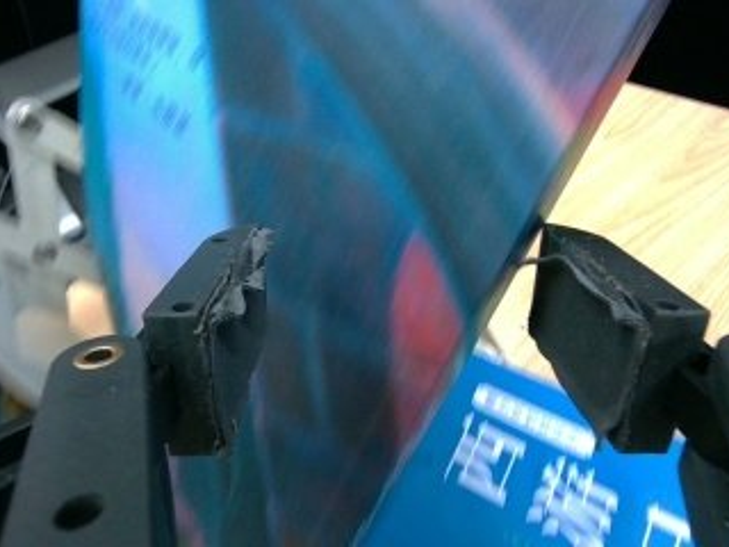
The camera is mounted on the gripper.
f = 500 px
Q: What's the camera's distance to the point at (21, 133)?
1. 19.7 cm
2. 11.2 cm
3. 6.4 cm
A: 1
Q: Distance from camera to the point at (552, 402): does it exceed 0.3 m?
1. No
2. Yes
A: 1
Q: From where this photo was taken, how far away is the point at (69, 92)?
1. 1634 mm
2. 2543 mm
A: 1
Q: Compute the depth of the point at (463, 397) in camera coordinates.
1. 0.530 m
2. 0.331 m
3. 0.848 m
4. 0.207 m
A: 4
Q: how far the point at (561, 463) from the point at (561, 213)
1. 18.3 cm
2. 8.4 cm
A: 1
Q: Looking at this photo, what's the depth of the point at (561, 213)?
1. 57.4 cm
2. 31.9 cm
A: 2
